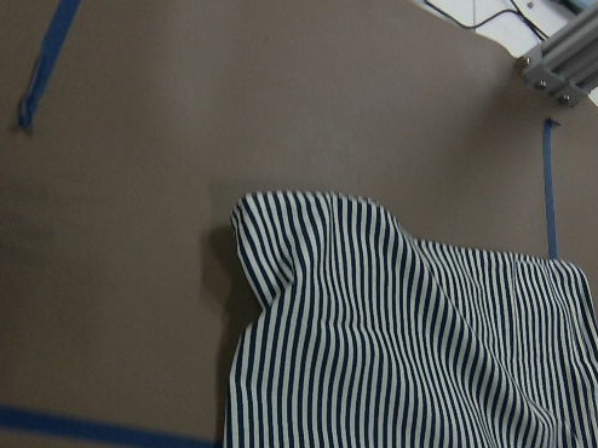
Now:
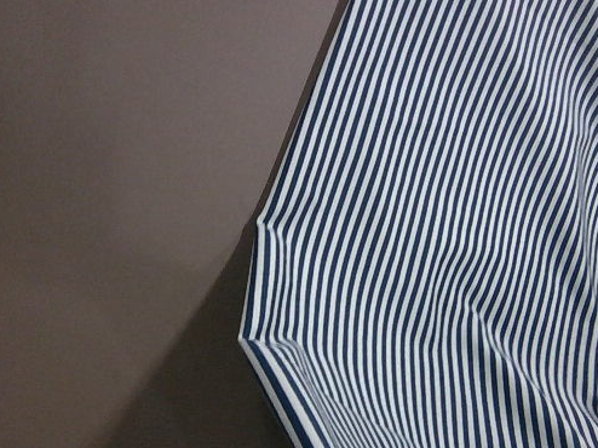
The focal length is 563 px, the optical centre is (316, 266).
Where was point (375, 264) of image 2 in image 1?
out of view
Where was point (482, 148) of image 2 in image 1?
out of view
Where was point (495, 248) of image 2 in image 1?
out of view
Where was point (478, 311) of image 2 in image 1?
out of view
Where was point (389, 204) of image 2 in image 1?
out of view
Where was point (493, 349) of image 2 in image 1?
out of view
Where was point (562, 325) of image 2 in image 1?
out of view
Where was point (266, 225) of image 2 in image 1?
out of view
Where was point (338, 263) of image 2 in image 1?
out of view
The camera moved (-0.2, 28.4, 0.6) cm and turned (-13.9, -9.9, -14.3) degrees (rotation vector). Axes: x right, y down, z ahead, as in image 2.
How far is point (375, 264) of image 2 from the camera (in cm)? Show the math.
Match in image 1: out of view, so can't triangulate
Estimated depth ~ 30.6 cm
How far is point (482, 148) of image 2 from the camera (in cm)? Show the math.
Match in image 1: out of view, so can't triangulate
Estimated depth ~ 33.6 cm
